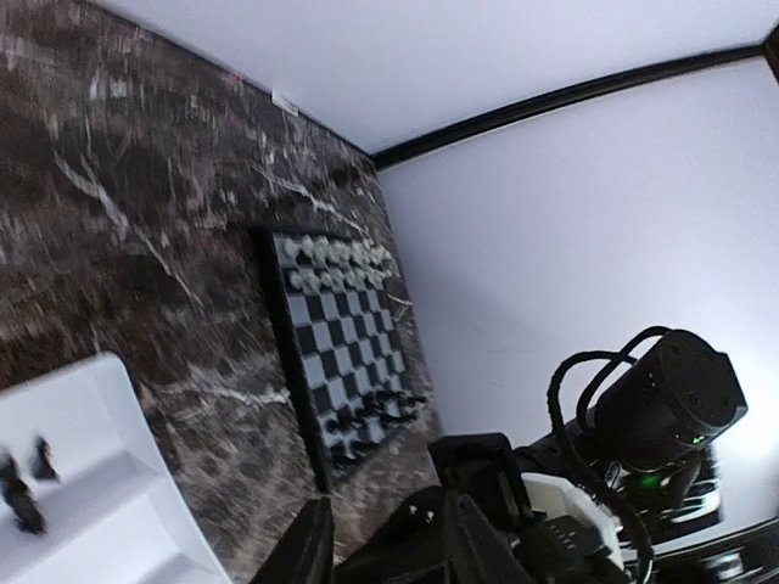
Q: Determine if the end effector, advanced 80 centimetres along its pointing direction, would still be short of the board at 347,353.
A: no
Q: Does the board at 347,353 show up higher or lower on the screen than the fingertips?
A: higher
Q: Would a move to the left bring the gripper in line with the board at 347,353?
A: yes
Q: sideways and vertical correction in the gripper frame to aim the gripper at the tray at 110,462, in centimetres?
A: 17.1 centimetres left, 9.4 centimetres down
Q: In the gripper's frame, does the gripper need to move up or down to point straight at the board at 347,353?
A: down
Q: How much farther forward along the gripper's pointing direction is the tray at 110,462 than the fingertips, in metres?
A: 0.084 metres
